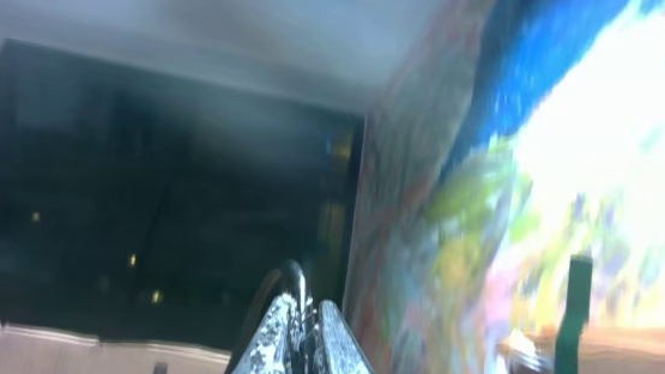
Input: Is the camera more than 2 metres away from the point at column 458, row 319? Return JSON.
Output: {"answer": false}
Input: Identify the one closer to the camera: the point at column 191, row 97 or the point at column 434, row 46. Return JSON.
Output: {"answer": "point at column 434, row 46"}
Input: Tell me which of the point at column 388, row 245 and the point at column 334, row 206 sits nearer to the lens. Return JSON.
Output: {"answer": "point at column 388, row 245"}
